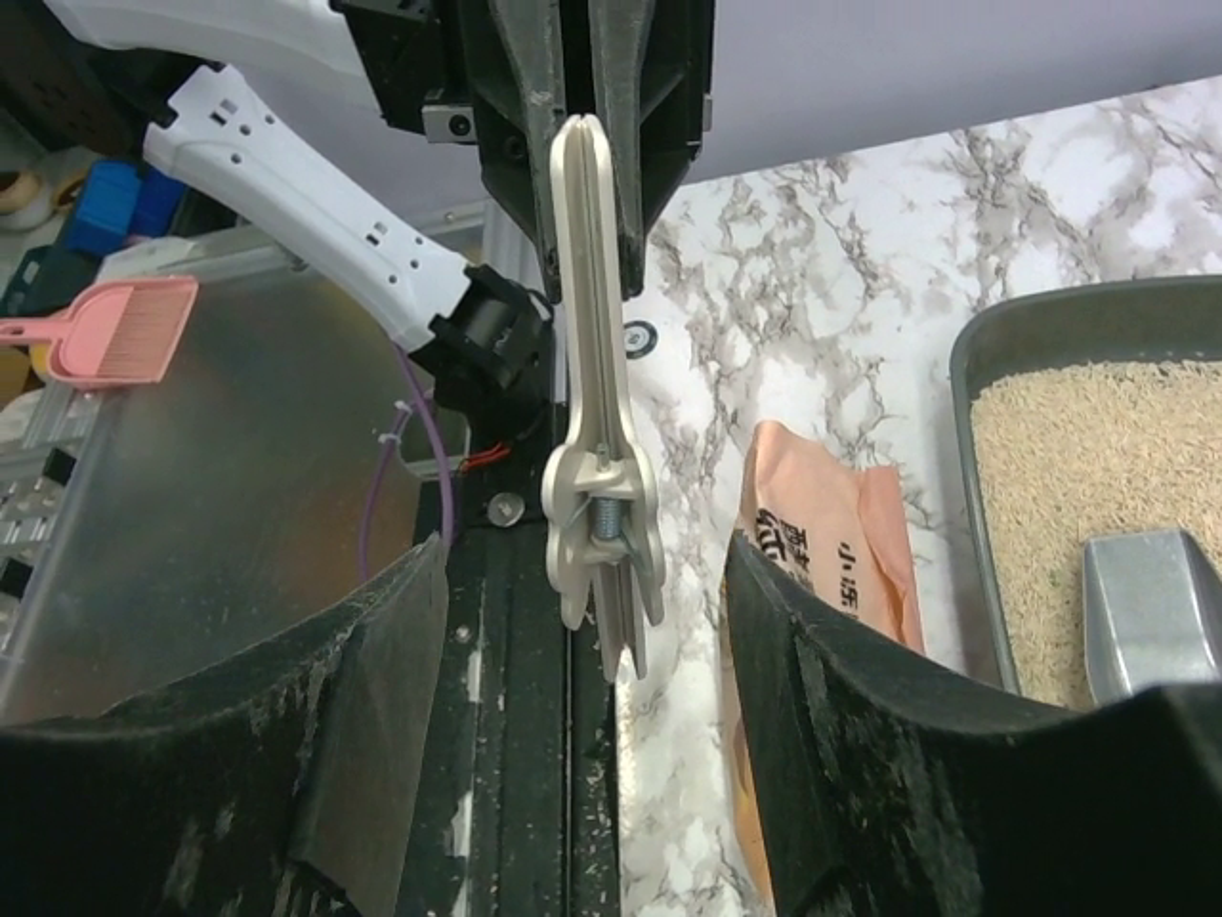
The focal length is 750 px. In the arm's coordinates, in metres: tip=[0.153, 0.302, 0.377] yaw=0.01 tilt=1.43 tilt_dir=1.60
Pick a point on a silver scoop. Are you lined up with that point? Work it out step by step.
Silver scoop: pixel (1152, 587)
Where the gripper would land if lowered straight down: (590, 569)
Gap right in the image ≈ 0.254 m
Gap up in the image ≈ 0.097 m (as if seen from straight overhead; perspective puts the point's pixel below the landing spot)
Image right, in the arm's axes = (cos(yaw), sin(yaw)) = (cos(0.01), sin(0.01)) = (1.000, 0.010)
Image up, in the arm's axes = (-sin(yaw), cos(yaw)) = (-0.010, 1.000)
Move = gap right * image right + gap up * image up = 0.254 * (1.000, 0.010) + 0.097 * (-0.010, 1.000) = (0.253, 0.100) m
Goal = tip + move = (0.153, 0.302) + (0.253, 0.100) = (0.406, 0.402) m
Length of the move = sqrt(0.253^2 + 0.100^2) = 0.272 m
Lined up (within 0.02 m)? 0.272 >= 0.02, so no
